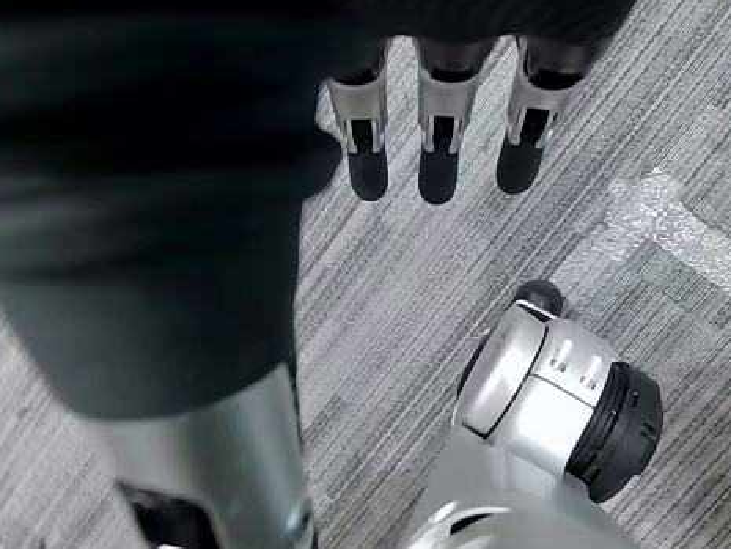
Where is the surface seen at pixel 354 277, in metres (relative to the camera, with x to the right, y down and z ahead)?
(-0.014, 0.005, 0.658)

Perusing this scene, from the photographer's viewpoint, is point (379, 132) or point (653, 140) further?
point (653, 140)

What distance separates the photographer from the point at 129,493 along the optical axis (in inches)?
2.56

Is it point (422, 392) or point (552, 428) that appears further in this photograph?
point (422, 392)

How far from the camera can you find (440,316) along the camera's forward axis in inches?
24.26

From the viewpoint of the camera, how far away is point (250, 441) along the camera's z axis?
0.214 feet

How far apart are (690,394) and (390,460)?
376 mm

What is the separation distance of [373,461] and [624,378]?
0.456 metres

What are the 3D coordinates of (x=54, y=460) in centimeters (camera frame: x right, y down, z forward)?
(-49.6, 29.8, 78.1)

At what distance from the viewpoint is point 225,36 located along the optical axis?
50mm

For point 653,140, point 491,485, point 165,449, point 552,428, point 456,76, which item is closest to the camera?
point 165,449

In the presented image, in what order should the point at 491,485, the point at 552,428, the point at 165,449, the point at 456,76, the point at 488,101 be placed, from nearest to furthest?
the point at 165,449 → the point at 456,76 → the point at 491,485 → the point at 552,428 → the point at 488,101

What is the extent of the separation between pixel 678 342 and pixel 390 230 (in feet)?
1.244

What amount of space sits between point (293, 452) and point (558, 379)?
0.204 metres

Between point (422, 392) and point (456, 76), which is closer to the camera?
point (456, 76)

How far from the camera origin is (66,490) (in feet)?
2.524

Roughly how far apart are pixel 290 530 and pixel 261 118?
6.0cm

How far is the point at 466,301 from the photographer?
608 mm

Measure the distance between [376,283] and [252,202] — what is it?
23.32 inches

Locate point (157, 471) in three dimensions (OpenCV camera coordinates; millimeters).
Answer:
(-27, 26, 63)

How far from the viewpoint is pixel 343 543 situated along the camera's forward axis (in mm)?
631

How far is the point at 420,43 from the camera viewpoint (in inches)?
5.13

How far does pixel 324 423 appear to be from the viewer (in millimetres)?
655
